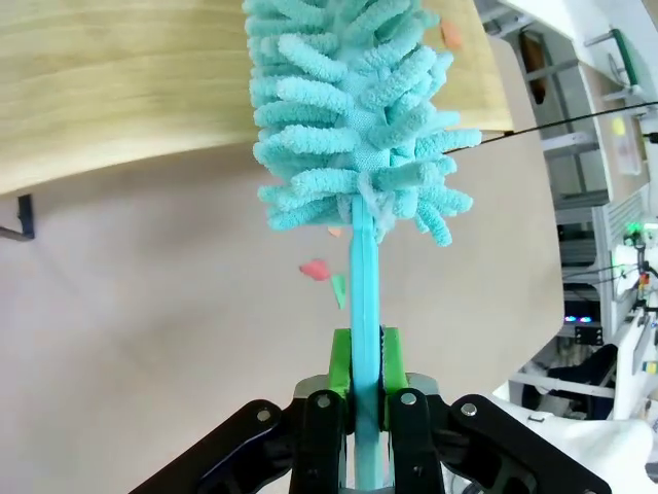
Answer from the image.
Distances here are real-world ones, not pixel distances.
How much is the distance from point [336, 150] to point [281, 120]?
2 cm
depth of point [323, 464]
8 cm
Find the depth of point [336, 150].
11 cm
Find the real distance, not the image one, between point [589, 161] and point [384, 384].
334 cm
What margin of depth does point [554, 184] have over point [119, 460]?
209 cm
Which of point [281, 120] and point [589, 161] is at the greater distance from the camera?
point [589, 161]
